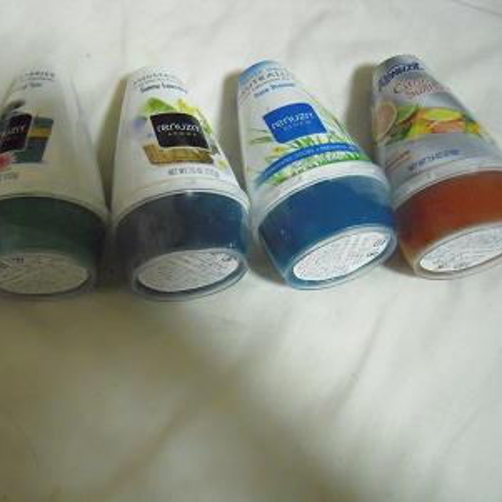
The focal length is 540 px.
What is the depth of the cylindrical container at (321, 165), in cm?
31.9
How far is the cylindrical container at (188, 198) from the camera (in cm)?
31.5
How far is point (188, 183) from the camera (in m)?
0.277
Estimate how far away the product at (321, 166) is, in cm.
31.9
